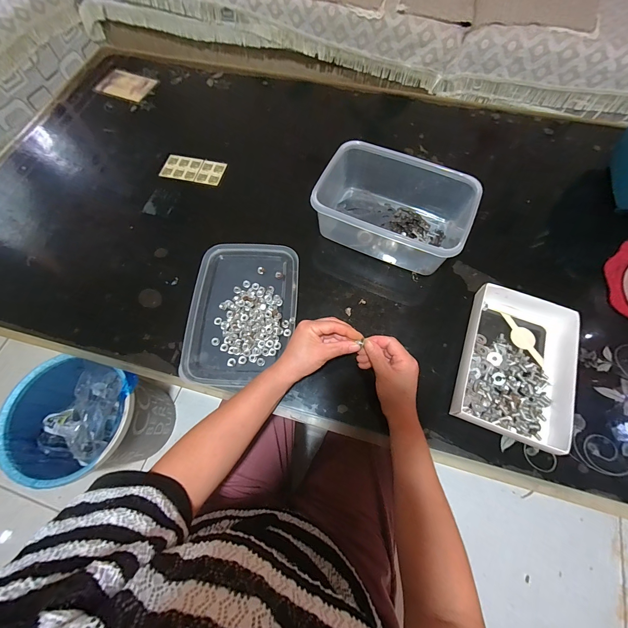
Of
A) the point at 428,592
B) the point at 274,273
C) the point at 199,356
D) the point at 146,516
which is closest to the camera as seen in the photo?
the point at 146,516

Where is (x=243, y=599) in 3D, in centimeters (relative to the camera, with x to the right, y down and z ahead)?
(-5.2, 21.3, 22.3)

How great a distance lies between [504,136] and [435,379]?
1.818 feet

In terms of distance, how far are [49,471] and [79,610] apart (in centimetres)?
57.3

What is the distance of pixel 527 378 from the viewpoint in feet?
1.416

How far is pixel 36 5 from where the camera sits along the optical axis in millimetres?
1001

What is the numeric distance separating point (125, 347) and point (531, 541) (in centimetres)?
98.9

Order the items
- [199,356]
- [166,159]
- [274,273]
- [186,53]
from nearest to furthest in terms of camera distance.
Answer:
[199,356], [274,273], [166,159], [186,53]

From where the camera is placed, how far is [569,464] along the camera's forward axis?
40.0 centimetres

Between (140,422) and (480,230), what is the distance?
30.91 inches

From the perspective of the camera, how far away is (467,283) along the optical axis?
502 millimetres

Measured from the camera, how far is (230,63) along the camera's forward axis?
1203 mm

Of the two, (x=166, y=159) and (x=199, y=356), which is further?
(x=166, y=159)

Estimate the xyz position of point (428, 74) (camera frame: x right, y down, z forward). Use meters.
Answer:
(0.376, -0.784, 0.982)

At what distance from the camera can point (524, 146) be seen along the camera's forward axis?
2.029ft

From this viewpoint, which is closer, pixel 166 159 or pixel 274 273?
pixel 274 273

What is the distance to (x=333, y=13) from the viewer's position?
93.5 centimetres

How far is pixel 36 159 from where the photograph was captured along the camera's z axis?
0.599 meters

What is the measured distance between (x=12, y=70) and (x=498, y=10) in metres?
1.536

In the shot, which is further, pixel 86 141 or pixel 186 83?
pixel 186 83

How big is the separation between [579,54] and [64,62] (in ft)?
5.518

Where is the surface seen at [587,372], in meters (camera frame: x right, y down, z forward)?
(0.406, 0.087, 0.445)

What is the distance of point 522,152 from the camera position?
0.611 m
